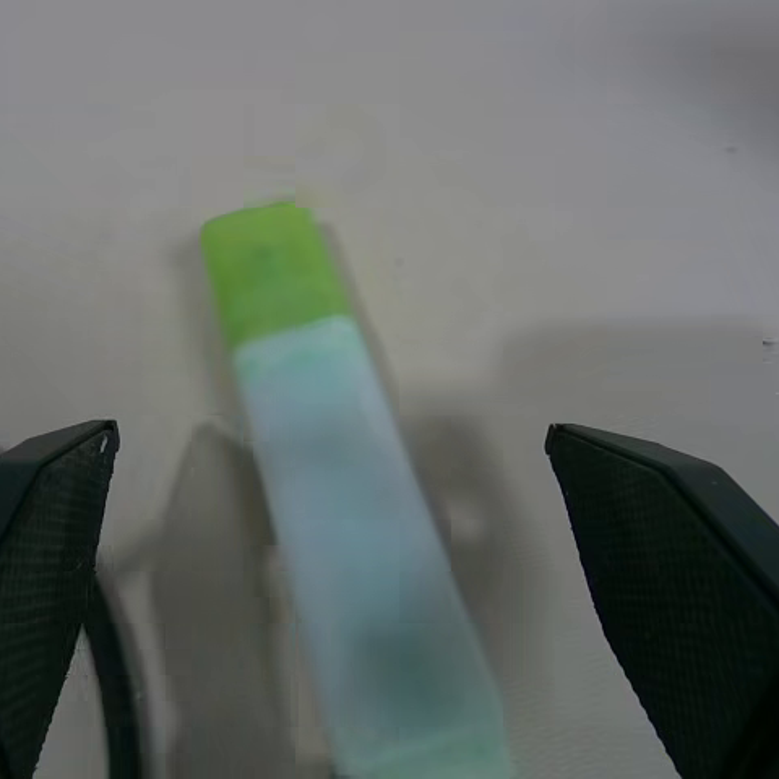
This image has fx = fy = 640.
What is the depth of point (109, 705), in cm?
10.3
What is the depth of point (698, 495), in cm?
6.9
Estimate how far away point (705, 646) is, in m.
0.066
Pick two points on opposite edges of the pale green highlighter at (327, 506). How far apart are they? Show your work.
Real span ≈ 2.4 cm
Endpoints: (273, 521), (416, 483)
Span in the image = √((416 − 273)² + (521 − 483)²) = 148 px
